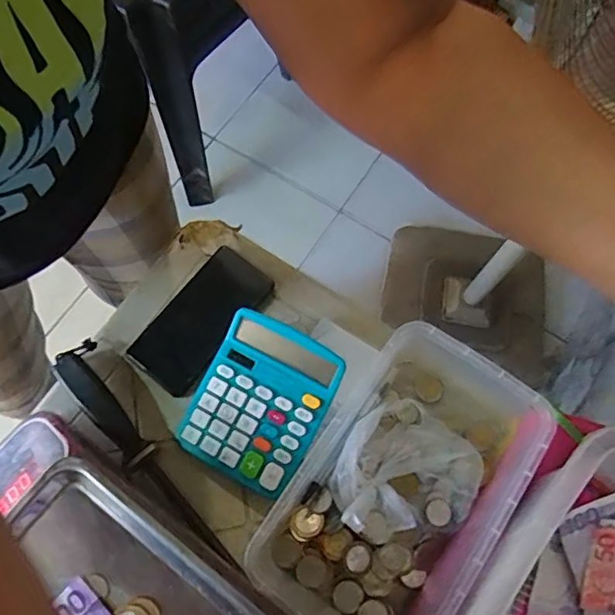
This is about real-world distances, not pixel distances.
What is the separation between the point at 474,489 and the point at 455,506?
0.022m

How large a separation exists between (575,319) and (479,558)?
35.80 inches

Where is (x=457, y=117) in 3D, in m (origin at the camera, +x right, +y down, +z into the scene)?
(0.078, -0.099, 0.286)

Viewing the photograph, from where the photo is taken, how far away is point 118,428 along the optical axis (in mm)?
511

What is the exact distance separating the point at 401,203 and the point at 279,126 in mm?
398

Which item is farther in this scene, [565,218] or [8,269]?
[8,269]

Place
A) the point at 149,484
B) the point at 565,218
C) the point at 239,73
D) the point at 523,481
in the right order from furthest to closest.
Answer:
the point at 239,73 > the point at 149,484 > the point at 523,481 > the point at 565,218

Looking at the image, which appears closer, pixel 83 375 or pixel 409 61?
pixel 409 61

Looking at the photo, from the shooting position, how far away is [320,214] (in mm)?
1378

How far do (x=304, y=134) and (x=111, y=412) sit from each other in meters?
1.080

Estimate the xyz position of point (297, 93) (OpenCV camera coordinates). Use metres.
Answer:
(-0.028, -0.573, 1.477)

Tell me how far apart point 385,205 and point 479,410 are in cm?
88.0

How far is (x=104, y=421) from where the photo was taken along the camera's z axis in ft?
1.673

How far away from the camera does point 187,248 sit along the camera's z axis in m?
0.597

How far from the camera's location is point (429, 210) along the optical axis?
4.242 feet

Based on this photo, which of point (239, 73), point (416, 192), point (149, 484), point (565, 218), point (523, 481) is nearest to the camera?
point (565, 218)

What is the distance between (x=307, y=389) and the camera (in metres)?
0.508

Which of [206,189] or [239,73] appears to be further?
[239,73]

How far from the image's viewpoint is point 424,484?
0.503m

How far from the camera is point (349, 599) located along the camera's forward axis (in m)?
0.486

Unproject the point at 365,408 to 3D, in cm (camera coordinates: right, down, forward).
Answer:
(5.5, 9.5, 52.0)

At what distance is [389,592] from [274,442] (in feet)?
0.543

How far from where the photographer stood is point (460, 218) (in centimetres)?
123.3
